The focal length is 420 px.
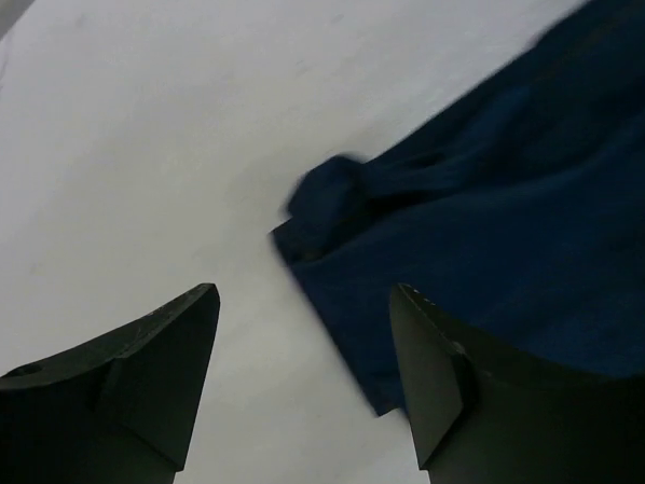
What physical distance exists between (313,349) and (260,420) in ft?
0.27

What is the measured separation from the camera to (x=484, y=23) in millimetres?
302

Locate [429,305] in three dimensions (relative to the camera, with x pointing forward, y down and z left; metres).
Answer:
(0.108, 0.017, -0.029)

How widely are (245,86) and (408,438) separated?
1.045 ft

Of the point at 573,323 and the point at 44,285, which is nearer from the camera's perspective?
the point at 573,323

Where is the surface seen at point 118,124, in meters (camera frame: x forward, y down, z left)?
(0.360, -0.107, 0.187)

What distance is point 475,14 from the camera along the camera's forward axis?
303 mm

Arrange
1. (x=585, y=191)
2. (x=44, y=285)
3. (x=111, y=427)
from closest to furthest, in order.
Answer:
(x=111, y=427) → (x=585, y=191) → (x=44, y=285)

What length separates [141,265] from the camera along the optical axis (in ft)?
1.17

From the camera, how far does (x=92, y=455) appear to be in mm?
64

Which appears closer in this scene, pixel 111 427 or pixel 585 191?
pixel 111 427

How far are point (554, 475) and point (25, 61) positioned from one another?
501 millimetres

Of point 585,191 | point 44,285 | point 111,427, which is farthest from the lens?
point 44,285

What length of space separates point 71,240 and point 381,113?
306 millimetres

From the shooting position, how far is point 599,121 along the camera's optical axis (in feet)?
0.85

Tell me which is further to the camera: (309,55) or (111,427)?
(309,55)

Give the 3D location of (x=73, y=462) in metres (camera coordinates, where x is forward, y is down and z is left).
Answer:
(0.059, 0.034, 0.038)

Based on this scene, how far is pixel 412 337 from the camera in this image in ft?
0.36

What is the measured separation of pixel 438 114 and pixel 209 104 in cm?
19.0

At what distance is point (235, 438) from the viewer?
342 millimetres

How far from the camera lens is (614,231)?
10.20 inches

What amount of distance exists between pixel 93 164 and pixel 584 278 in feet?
1.34

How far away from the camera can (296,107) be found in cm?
32.9
